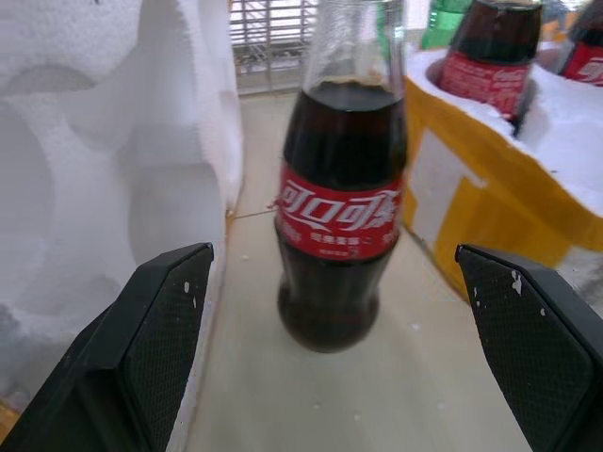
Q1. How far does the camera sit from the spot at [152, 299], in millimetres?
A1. About 67 millimetres.

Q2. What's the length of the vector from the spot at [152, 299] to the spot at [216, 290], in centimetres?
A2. Roughly 16.6 centimetres in a straight line.

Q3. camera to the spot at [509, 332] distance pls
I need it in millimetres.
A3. Somewhere near 79 millimetres.

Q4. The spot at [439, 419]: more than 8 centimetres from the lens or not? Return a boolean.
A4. true

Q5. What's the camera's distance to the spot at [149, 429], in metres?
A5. Approximately 0.064 metres.

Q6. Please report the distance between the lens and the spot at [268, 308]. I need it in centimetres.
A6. 22.5 centimetres or so.

